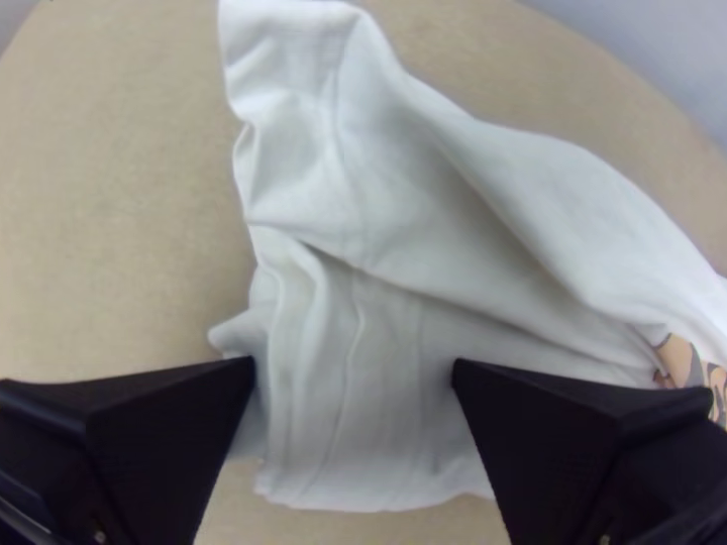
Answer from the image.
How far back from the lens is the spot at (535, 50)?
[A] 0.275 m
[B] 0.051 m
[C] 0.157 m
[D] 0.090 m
[C]
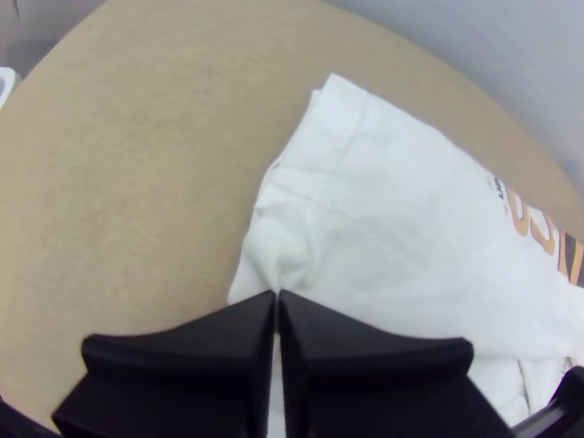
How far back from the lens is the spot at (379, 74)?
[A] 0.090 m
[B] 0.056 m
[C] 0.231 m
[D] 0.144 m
[C]
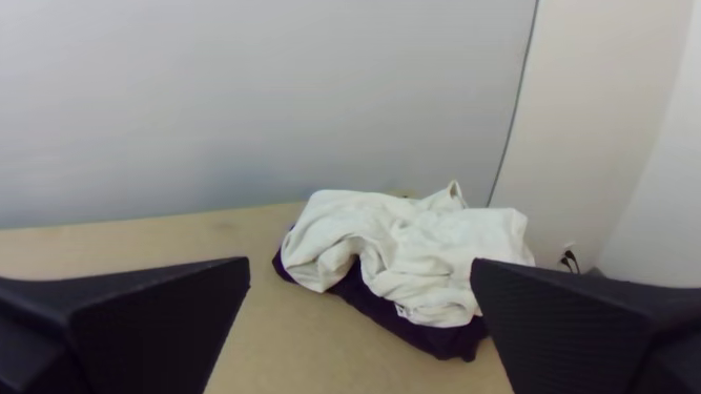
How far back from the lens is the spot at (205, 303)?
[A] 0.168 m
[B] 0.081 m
[B]
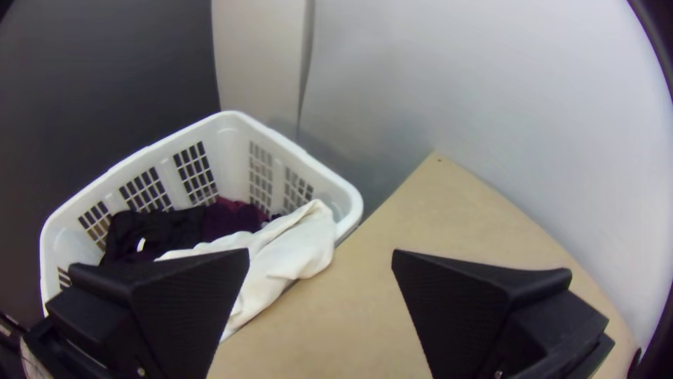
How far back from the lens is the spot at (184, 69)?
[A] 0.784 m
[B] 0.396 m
[A]
